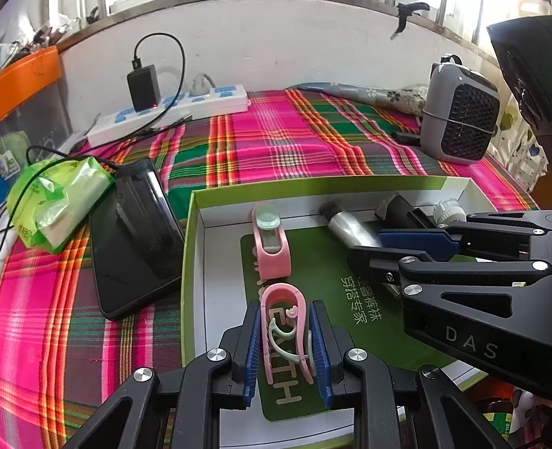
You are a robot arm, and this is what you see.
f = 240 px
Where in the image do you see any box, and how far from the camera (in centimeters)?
(324,183), 16.0 cm

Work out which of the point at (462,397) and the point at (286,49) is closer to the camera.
The point at (462,397).

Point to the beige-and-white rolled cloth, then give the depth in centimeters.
Not in view.

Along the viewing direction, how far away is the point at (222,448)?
7.7 cm.

